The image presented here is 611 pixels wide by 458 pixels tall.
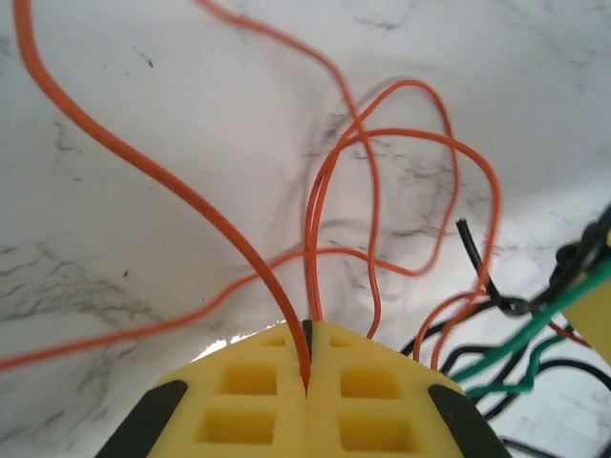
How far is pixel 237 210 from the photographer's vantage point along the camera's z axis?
101mm

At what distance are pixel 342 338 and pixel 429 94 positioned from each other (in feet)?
0.319

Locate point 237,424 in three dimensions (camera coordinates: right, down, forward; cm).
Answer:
(-1.1, 3.2, 6.1)

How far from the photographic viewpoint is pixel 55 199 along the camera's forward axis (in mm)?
79

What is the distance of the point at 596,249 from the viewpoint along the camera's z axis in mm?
91

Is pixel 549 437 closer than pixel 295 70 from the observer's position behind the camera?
No

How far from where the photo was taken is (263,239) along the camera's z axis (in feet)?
0.348

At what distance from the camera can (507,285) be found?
0.179 metres

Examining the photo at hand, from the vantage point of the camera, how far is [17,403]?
7.9 cm

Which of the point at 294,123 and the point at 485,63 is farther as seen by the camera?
the point at 485,63

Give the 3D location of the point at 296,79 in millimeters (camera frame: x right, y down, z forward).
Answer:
(-2, -42, 105)

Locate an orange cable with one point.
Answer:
[192, 200]

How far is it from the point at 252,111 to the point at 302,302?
2.30 inches

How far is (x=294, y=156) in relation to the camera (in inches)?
4.26

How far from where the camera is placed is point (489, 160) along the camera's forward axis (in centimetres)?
15.9

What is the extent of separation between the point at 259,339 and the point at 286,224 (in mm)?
38

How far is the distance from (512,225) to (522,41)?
8.2cm
